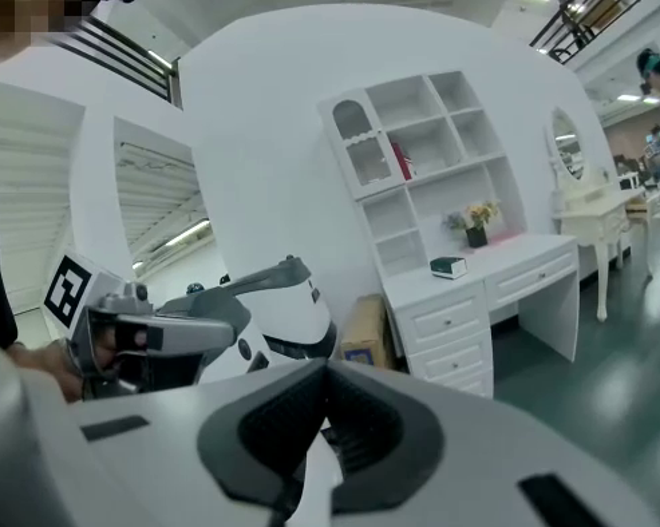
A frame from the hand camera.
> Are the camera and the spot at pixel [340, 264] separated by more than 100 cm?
Yep
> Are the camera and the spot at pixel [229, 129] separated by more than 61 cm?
Yep
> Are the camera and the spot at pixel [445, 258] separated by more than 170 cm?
Nope
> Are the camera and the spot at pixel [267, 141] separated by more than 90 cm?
Yep
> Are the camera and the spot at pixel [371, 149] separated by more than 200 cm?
Nope
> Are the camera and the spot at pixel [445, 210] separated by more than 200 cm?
Nope
